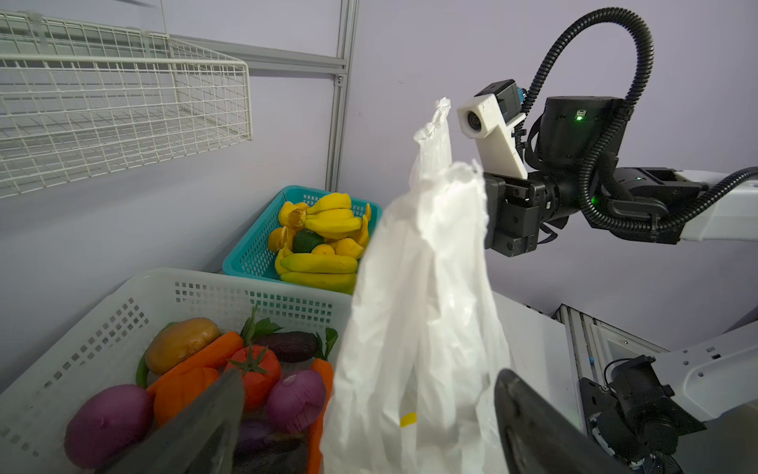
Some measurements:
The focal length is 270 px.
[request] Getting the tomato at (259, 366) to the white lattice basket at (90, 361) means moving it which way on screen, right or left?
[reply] left
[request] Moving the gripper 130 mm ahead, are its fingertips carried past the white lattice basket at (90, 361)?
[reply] no
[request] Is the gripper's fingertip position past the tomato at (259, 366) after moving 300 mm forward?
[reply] yes
